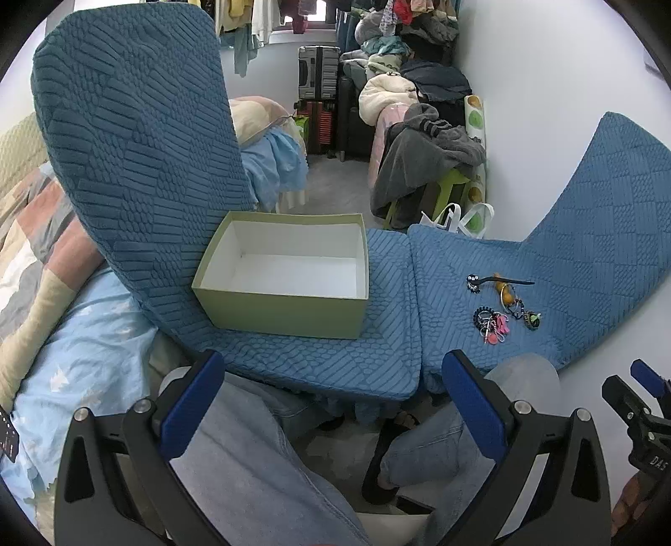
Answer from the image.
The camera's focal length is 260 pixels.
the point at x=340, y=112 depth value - 1.4 metres
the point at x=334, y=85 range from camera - 1.3 metres
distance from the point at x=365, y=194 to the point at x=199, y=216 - 1.2 metres
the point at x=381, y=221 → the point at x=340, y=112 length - 0.8 metres
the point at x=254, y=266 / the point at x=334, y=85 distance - 1.5 metres
